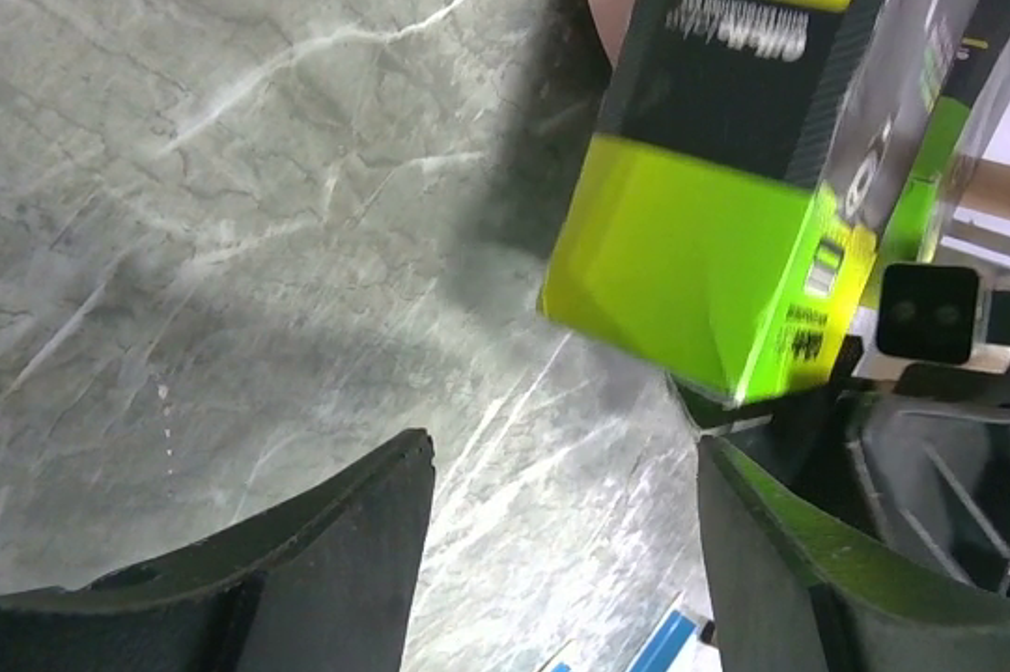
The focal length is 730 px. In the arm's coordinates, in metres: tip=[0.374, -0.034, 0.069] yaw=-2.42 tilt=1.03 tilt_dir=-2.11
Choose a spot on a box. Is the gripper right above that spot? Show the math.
Box: pixel (788, 55)
Where the gripper would land: (358, 356)
Error right in the image ≈ 0.054 m
Error up in the image ≈ 0.068 m
Image right, in the arm's axes = (cos(yaw), sin(yaw)) = (cos(-2.42), sin(-2.42)) = (-0.751, -0.661)
Image up, in the arm's axes = (-sin(yaw), cos(yaw)) = (0.661, -0.751)
Move = error right × image right + error up × image up = 0.054 × (-0.751, -0.661) + 0.068 × (0.661, -0.751) = (0.004, -0.087) m
Target = tip + move = (0.374, -0.034) + (0.004, -0.087) = (0.378, -0.121) m
Length of the move = √(0.004² + (-0.087)²) = 0.087 m
Lined up (within 0.02 m)? 0.087 ≥ 0.02, so no
